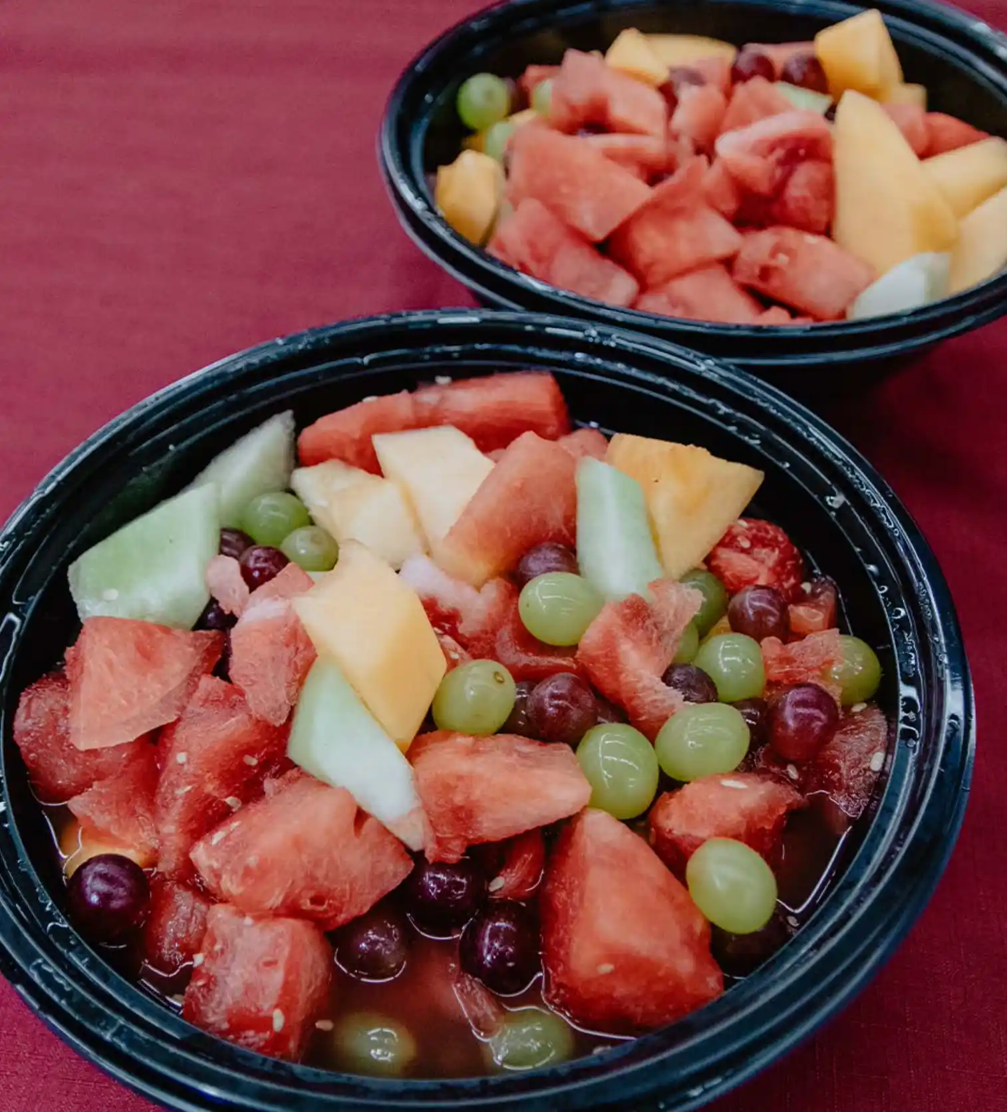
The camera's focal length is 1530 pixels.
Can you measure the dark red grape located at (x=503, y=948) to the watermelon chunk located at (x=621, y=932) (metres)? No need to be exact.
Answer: 0.03m
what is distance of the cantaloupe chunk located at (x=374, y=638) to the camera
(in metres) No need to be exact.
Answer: 0.36m
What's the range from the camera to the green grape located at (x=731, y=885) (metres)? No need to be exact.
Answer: 0.34m
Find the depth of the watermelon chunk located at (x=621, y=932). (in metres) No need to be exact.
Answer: 0.33m
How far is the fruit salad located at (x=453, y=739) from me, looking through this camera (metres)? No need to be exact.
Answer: 0.36m
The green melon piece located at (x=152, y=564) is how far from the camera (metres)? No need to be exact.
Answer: 0.40m
